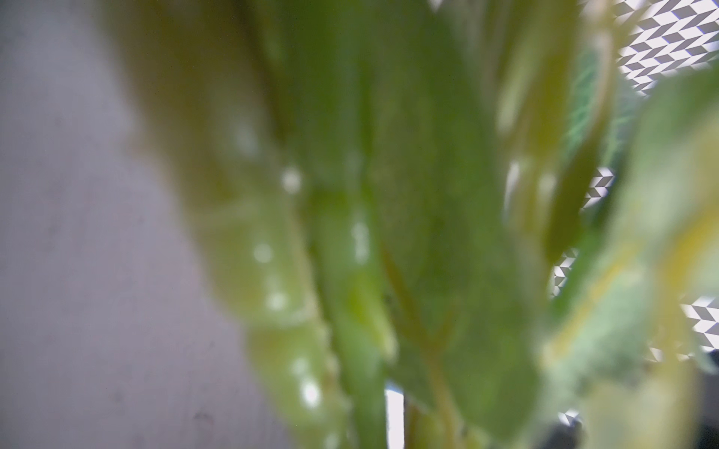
**From this vantage point, how far off is point (x=100, y=203)?**
4.7 centimetres

